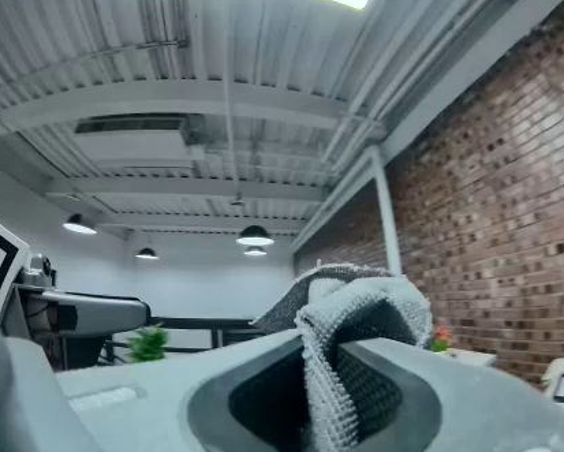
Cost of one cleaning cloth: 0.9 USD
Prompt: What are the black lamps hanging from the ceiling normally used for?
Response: They are used to light up the room.

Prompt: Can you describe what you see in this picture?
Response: I see a grey textured cloth draped over the edge of an opening in a pale surface, in a room with a brick wall, hanging black lamps and a corrugated ceiling.

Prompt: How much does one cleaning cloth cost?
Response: 0.9 USD

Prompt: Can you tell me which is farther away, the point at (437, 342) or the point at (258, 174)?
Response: For the point at (437, 342) versus the point at (258, 174), the deeper object is the point at (258, 174).

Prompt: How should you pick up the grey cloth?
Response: Pinch a raised fold of the cloth and lift it slowly so it doesn't snag.

